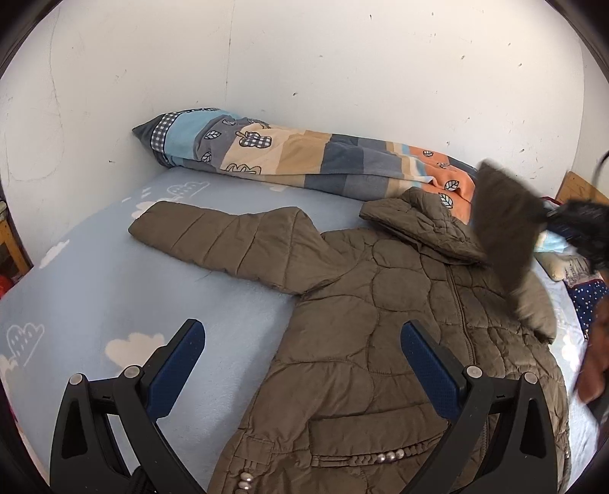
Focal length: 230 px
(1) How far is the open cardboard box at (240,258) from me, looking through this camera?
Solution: This photo doesn't show any open cardboard box.
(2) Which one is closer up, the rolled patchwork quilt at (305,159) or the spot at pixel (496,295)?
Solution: The spot at pixel (496,295) is closer.
